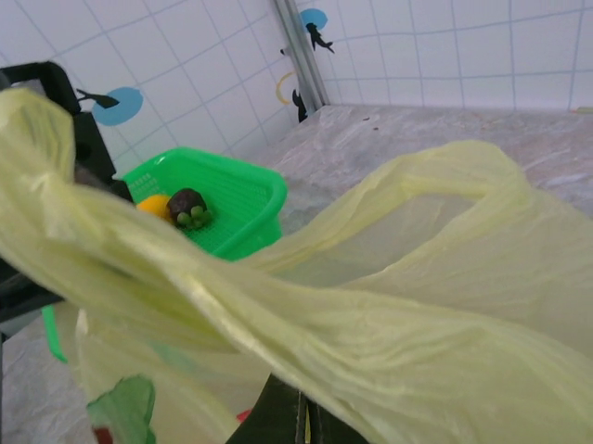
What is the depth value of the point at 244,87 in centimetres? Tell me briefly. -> The point at 244,87 sits about 72.7 cm away.
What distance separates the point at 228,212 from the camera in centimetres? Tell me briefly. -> Depth: 53.5 cm.
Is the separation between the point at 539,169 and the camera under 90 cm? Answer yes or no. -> yes
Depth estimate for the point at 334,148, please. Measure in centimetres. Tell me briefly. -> Depth: 60.9 cm.
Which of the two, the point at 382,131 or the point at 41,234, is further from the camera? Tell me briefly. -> The point at 382,131 lies farther out.
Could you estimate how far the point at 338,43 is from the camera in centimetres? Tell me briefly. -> It's about 69.8 cm away.
